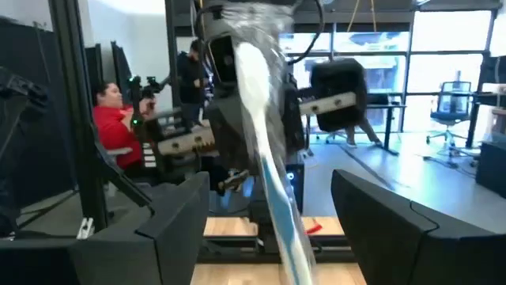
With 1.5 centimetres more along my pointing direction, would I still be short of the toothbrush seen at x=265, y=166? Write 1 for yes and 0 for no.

1

